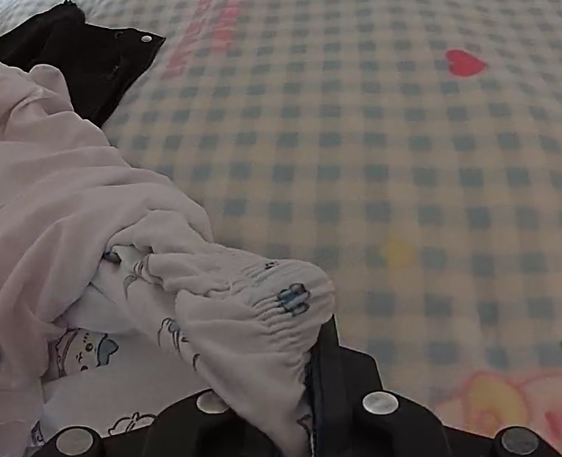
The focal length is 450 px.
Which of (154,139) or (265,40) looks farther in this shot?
(265,40)

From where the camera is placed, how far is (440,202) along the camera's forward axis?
26.4 cm

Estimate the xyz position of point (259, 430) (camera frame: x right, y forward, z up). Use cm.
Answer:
(-0.4, 8.0, -3.9)

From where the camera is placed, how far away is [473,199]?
0.26 m

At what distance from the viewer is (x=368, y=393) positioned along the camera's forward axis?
0.269 feet

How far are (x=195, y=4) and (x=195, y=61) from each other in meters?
0.13

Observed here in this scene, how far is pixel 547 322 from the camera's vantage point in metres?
0.21

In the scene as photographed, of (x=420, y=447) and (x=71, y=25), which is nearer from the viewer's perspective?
(x=420, y=447)

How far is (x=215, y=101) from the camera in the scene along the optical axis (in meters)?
0.36

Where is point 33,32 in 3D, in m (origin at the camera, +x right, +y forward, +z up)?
(-0.331, 0.493, 0.253)

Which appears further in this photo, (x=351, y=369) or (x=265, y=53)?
(x=265, y=53)

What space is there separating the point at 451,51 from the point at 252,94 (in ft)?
0.57

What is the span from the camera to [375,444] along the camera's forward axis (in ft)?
0.24

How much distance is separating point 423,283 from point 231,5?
378 millimetres

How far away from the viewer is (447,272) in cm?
24.0

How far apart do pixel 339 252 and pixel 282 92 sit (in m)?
0.15

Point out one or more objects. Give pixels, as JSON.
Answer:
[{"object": "printed garment", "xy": [251, 316]}]

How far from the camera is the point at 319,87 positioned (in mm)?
345
